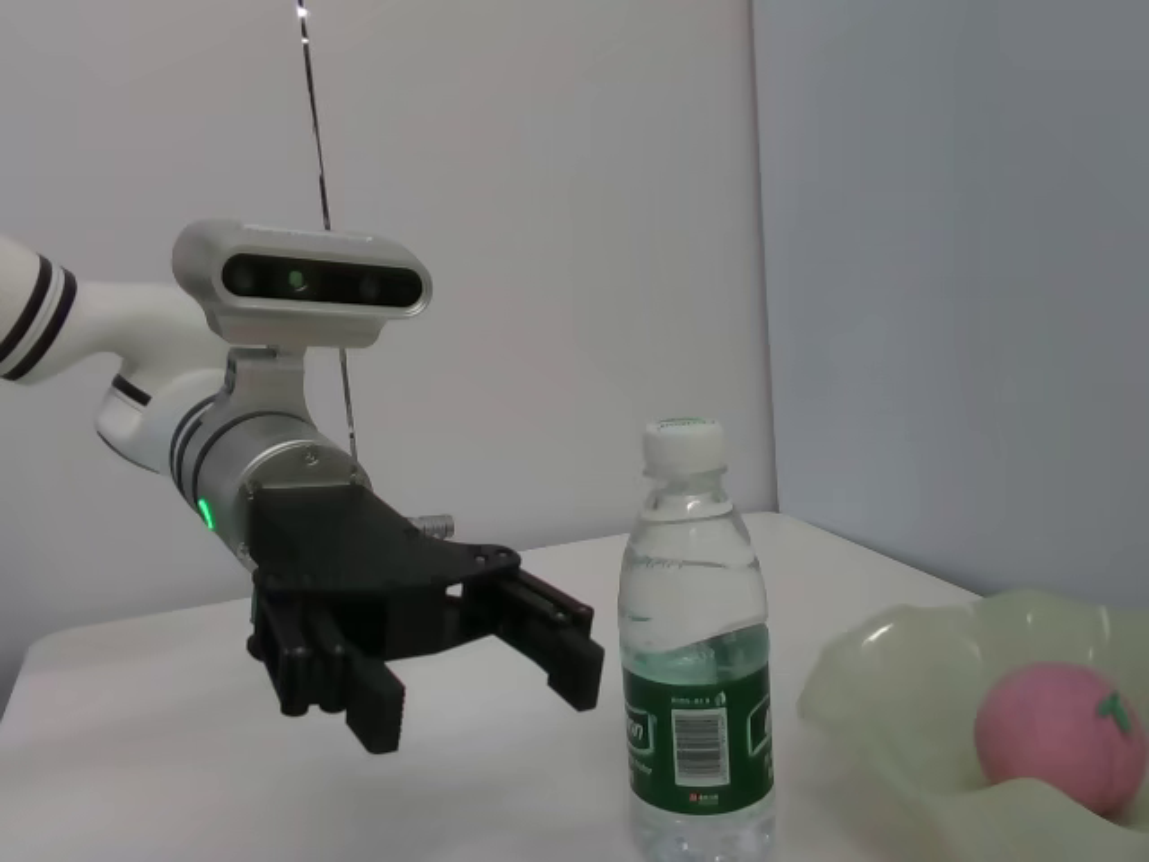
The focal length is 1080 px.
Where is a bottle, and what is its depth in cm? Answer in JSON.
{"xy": [699, 667], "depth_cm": 41.7}
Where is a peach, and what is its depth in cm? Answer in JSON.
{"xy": [1060, 737], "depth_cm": 43.5}
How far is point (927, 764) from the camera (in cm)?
49.1
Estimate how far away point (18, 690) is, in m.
0.674
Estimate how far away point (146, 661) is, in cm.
70.4
